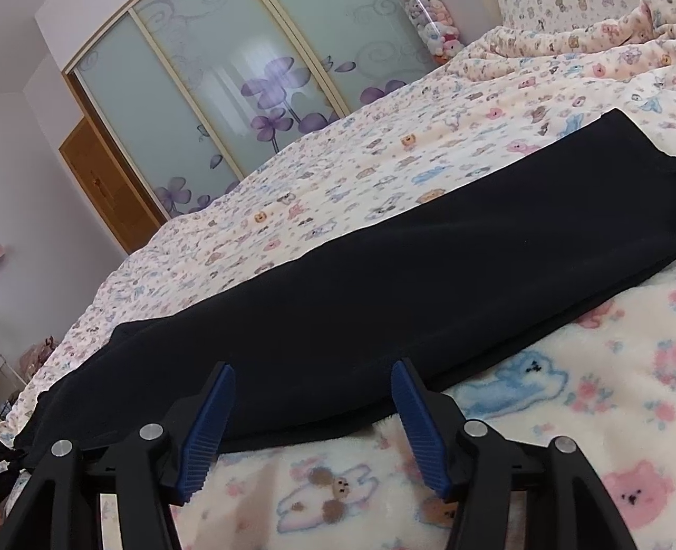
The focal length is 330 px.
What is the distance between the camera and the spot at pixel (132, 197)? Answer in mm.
2413 millimeters from the camera.

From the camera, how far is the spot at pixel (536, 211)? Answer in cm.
19.2 centimeters from the camera.

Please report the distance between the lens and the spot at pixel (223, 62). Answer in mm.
About 1793 millimeters from the camera.

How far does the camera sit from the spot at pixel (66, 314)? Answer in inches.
Around 80.7 inches.

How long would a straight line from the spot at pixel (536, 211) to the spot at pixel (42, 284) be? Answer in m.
~3.106 meters

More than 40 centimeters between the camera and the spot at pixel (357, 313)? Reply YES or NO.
NO

